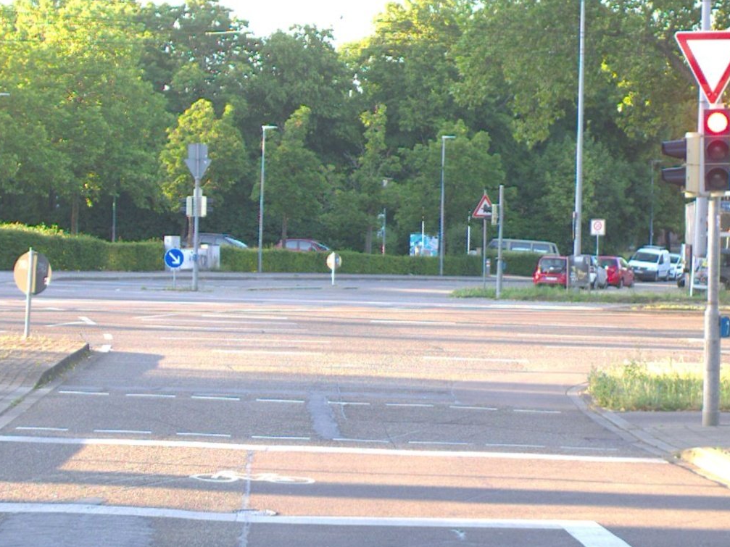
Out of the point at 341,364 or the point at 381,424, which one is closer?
the point at 381,424

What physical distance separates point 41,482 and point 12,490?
0.52 meters

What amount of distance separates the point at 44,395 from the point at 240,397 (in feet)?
7.33

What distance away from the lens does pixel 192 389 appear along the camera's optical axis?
89.8 ft

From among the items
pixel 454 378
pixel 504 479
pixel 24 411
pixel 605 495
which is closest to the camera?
pixel 605 495

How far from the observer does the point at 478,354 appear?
3670 cm

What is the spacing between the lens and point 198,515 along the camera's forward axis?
15.2 metres

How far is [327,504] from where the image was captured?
16169 millimetres

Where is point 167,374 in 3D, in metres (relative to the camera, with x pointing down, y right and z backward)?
(1.21, -2.39, -29.93)

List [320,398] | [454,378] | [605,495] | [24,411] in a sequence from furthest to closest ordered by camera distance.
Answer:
1. [454,378]
2. [320,398]
3. [24,411]
4. [605,495]

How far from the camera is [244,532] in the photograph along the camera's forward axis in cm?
1426

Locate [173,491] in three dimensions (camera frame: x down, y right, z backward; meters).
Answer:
(1.45, -1.28, -16.56)

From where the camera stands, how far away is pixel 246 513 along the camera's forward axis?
15446 mm

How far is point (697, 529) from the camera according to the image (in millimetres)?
15156

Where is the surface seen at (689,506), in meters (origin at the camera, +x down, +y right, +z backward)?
(1.56, 2.19, -16.79)

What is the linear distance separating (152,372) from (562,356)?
27.7 feet

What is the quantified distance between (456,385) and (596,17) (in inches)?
1885

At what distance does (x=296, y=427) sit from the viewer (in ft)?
75.3

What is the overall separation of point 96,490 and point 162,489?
0.46 meters

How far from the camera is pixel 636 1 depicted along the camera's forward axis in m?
74.3

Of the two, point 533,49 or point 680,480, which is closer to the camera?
point 680,480

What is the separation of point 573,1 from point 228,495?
6116 cm
